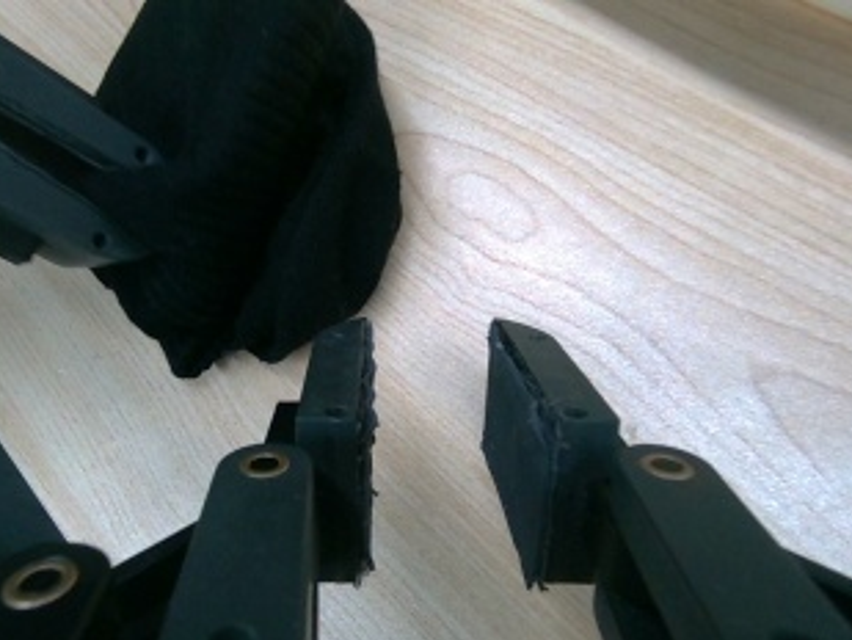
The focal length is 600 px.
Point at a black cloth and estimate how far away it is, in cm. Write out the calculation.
Location: (263, 213)
Edge pixels: (84, 188), (398, 188)
Apparent size = 398 - 84 = 314 px
True size ≈ 6.4 cm
Depth = focal length · true size / apparent size = 600 · 6.4 / 314 = 12.2 cm
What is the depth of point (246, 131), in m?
0.12
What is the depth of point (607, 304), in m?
0.13
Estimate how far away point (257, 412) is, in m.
0.14
